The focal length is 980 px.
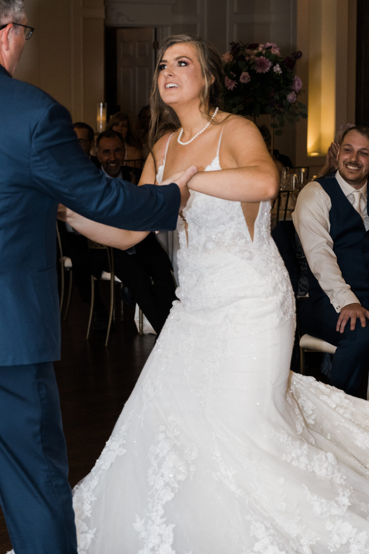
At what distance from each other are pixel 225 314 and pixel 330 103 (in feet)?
32.6

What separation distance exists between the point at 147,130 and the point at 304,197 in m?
5.11

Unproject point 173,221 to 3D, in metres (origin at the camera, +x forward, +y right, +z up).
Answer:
(2.43, -0.03, 0.14)

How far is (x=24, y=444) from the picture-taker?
7.28 ft

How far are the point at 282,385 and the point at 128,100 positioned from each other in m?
9.92

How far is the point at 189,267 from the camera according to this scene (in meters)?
3.23

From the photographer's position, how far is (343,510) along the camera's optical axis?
2.89m

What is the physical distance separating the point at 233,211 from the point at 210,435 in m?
0.70

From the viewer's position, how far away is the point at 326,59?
12422 millimetres

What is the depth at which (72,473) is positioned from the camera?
390cm

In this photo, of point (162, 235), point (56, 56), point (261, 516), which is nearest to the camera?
point (261, 516)

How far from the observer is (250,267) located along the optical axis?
3.13 metres

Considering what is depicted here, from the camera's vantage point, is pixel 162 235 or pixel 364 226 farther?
pixel 162 235

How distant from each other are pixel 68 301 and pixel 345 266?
299 centimetres

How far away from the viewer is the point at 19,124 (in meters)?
2.08

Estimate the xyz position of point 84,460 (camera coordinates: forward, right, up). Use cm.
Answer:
(406, -42, -76)

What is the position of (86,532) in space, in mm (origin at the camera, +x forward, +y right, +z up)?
(2989, -299, -784)

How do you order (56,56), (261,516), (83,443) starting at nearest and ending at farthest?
(261,516)
(83,443)
(56,56)

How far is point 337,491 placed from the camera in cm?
295

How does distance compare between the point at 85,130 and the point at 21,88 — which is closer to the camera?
the point at 21,88

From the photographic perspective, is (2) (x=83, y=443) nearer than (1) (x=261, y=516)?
No

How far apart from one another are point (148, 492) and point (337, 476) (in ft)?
1.90

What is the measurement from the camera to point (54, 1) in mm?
10508
